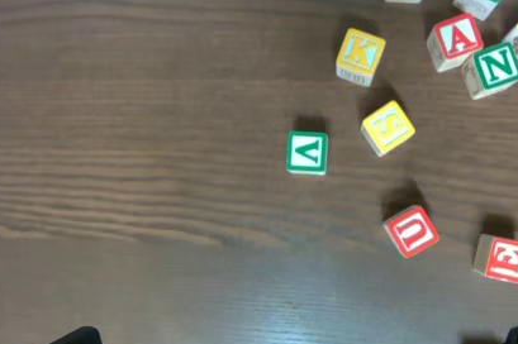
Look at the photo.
If the yellow-faced cube located at column 389, row 129 tows the green block located at column 308, row 147 behind it, which way is the pair heading in the image, left or right?
right
If the robot finishes with the yellow-faced cube located at column 389, row 129 and moves on to the green block located at column 308, row 147, is its sideways motion in the image to the left or right?
left
